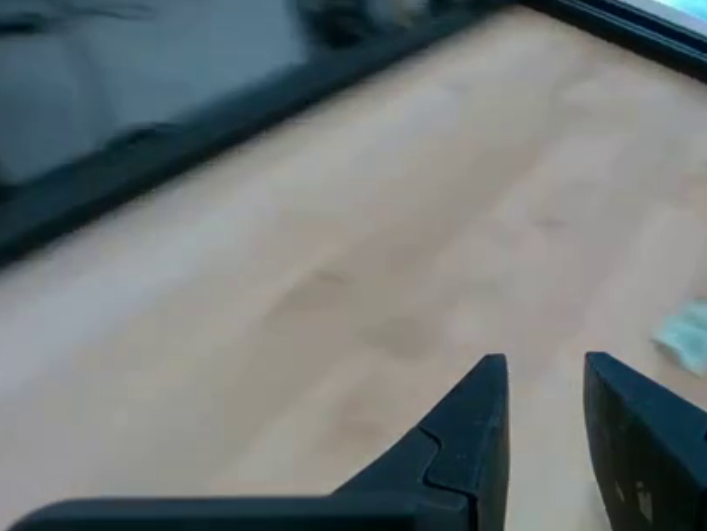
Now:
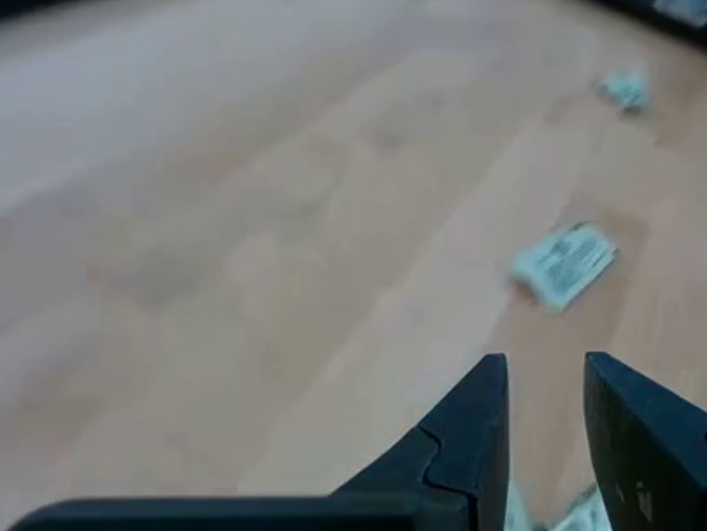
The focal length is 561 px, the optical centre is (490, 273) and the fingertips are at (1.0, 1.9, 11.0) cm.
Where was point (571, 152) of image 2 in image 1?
[696, 232]
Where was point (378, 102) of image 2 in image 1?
[538, 190]
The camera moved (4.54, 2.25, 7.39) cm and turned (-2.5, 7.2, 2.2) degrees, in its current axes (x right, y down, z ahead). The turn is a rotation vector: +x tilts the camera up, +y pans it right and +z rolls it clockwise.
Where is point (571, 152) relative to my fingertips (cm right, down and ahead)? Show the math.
In image 1: (696, 232)
Lens distortion: small
With the camera's turn undone = (696, 232) rotated by (2.5, -7.2, -2.2) degrees = (618, 203)
Disparity in y = 203 - 152 = 51 px
Pixels from centre = 203 - 273 = -70 px
Depth = (focal length * move down - pixels from centre * move ahead) / disparity = (561 * 2.25 - (-70) * 7.39) / 51 = (1262.25 - (-517.3)) / 51 = 1779.55 / 51 = 34.9 cm
Right of the camera = (x - centre x) * depth / focal length = (571 - 490) * 34.9 / 561 = 5.0 cm
Down from the camera = (y - centre y) * depth / focal length = (152 - 273) * 34.9 / 561 = -7.5 cm
From the fingertips = (right, down, depth) - fingertips = (5.0, -7.5, 34.9) - (1.0, 1.9, 11.0) = (4.0, -9.4, 23.9) cm
Is that point where the fingertips would close? no
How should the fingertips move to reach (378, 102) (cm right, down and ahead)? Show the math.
In image 1: (538, 190)
Lens distortion: small
With the camera's turn undone = (538, 190) rotated by (2.5, -7.2, -2.2) degrees = (464, 165)
Disparity in x = 464 - 378 = 86 px
Pixels from centre = 464 - 490 = -26 px
Depth = (focal length * move right - pixels from centre * move ahead) / disparity = (561 * 4.54 - (-26) * 7.39) / 86 = (2546.94 - (-192.14)) / 86 = 2739.08 / 86 = 31.8 cm
Right of the camera = (x - centre x) * depth / focal length = (378 - 490) * 31.8 / 561 = -6.3 cm
Down from the camera = (y - centre y) * depth / focal length = (102 - 273) * 31.8 / 561 = -9.7 cm
From the fingertips = (right, down, depth) - fingertips = (-6.3, -9.7, 31.8) - (1.0, 1.9, 11.0) = (-7.3, -11.6, 20.8) cm
Is that point where the fingertips would close? no
